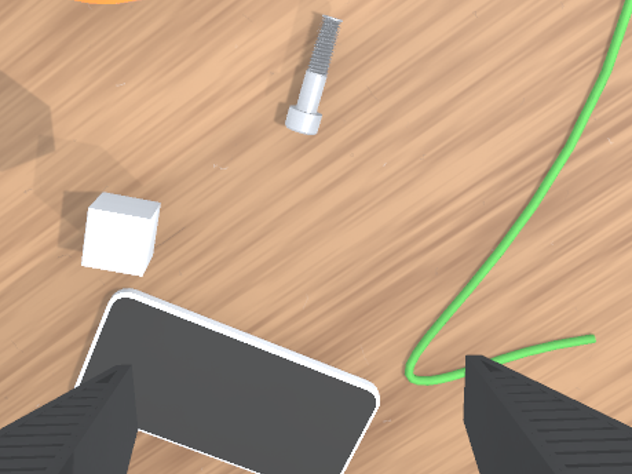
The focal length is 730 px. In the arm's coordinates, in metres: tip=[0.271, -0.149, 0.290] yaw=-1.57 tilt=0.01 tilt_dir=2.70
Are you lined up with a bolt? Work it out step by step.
Bolt: pixel (314, 81)
Going straight down, the gripper lands at: (295, 154)
Offset right in the picture ≈ 0.009 m
Offset up in the picture ≈ 0.036 m
Picture right, in the arm's axes = (cos(yaw), sin(yaw)) = (cos(-1.57), sin(-1.57)) = (0.001, -1.000)
Picture up, in the arm's axes = (-sin(yaw), cos(yaw)) = (1.000, 0.001)
Move = offset right × picture right + offset up × picture up = 0.009 × (0.001, -1.000) + 0.036 × (1.000, 0.001) = (0.036, -0.009) m
Goal = tip + move = (0.271, -0.149) + (0.036, -0.009) = (0.307, -0.158) m
Length of the move = √(0.036² + (-0.009)²) = 0.037 m
Lined up (within 0.02 m)? 0.037 ≥ 0.02, so no
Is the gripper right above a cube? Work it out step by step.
Cube: pixel (120, 233)
Going straight down, the gripper lands at: (295, 154)
Offset right in the picture ≈ -0.079 m
Offset up in the picture ≈ -0.028 m
Picture right, in the arm's axes = (cos(yaw), sin(yaw)) = (cos(-1.57), sin(-1.57)) = (0.001, -1.000)
Picture up, in the arm's axes = (-sin(yaw), cos(yaw)) = (1.000, 0.001)
Move = offset right × picture right + offset up × picture up = -0.079 × (0.001, -1.000) + (-0.028) × (1.000, 0.001) = (-0.028, 0.079) m
Goal = tip + move = (0.271, -0.149) + (-0.028, 0.079) = (0.243, -0.070) m
Length of the move = √((-0.028)² + 0.079²) = 0.084 m
Lined up (within 0.02 m)? 0.084 ≥ 0.02, so no
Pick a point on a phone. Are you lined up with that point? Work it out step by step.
Phone: pixel (233, 393)
Going straight down, the gripper lands at: (295, 154)
Offset right in the picture ≈ -0.034 m
Offset up in the picture ≈ -0.123 m
Picture right, in the arm's axes = (cos(yaw), sin(yaw)) = (cos(-1.57), sin(-1.57)) = (0.001, -1.000)
Picture up, in the arm's axes = (-sin(yaw), cos(yaw)) = (1.000, 0.001)
Move = offset right × picture right + offset up × picture up = -0.034 × (0.001, -1.000) + (-0.123) × (1.000, 0.001) = (-0.123, 0.034) m
Goal = tip + move = (0.271, -0.149) + (-0.123, 0.034) = (0.148, -0.115) m
Length of the move = √((-0.123)² + 0.034²) = 0.128 m
Lined up (within 0.02 m)? 0.128 ≥ 0.02, so no
